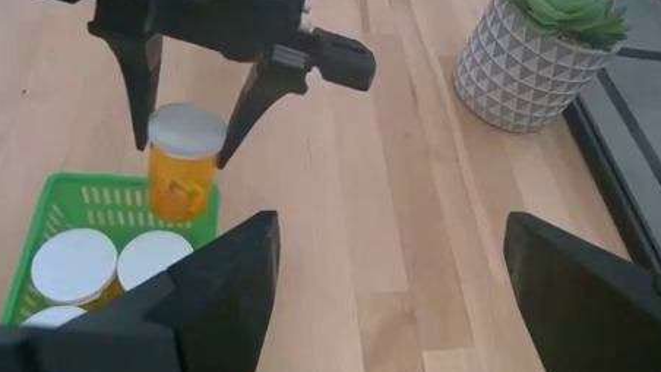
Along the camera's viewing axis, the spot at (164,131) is 0.27 m out.
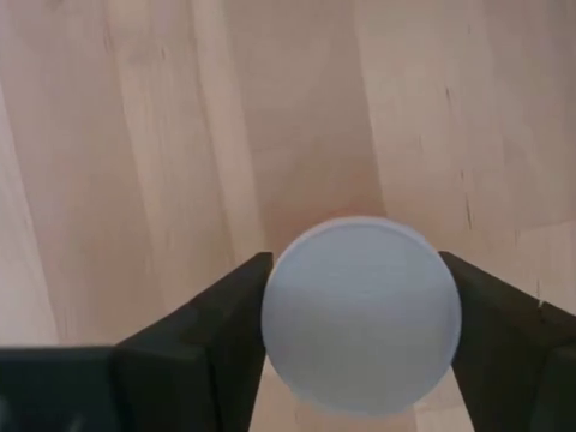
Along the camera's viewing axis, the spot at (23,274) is 0.17 m out.
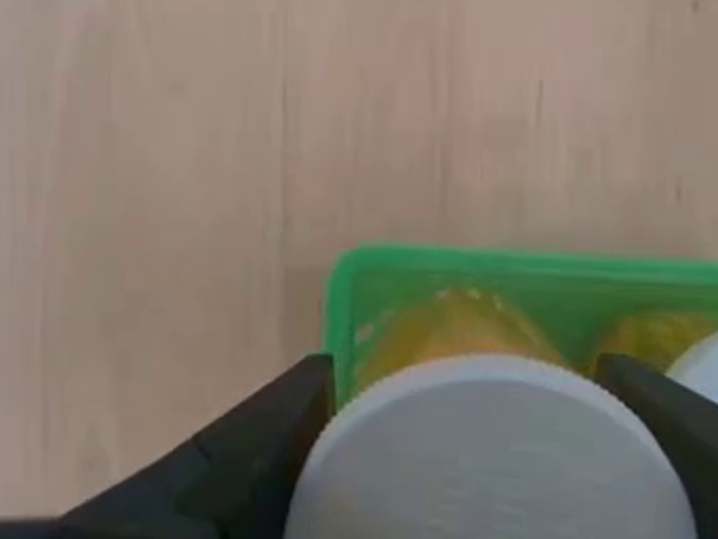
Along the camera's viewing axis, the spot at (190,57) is 0.18 m out.
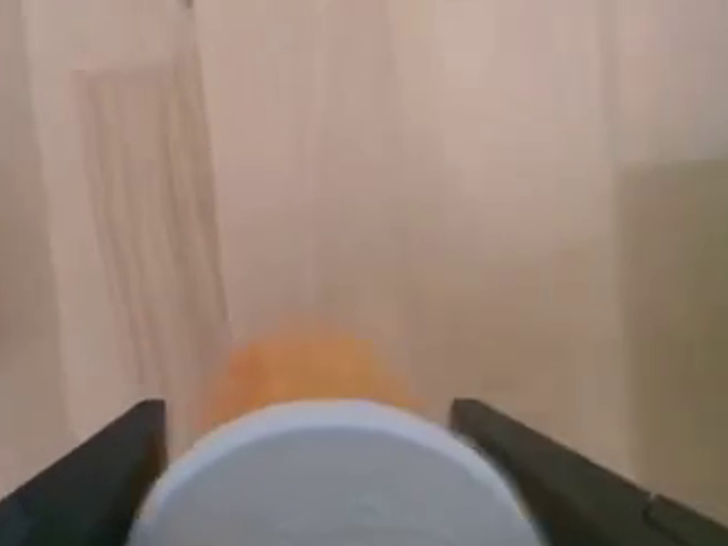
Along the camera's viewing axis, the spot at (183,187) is 0.18 m out.
